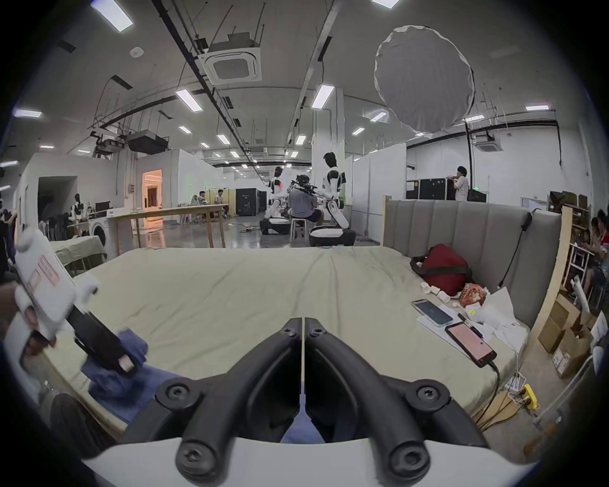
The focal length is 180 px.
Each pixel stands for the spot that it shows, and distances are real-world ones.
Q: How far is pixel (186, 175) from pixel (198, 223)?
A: Roughly 211 cm.
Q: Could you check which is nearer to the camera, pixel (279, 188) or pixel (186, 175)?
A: Pixel (279, 188).
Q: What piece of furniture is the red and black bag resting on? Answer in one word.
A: Bed
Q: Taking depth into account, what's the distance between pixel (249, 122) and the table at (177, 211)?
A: Roughly 687 cm.
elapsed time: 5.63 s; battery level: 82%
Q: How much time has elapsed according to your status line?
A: 5.63 s
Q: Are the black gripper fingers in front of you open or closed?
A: The gripper fingers are closed, with their tips together.
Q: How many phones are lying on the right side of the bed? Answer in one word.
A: Two
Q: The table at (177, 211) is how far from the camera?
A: Roughly 168 cm.
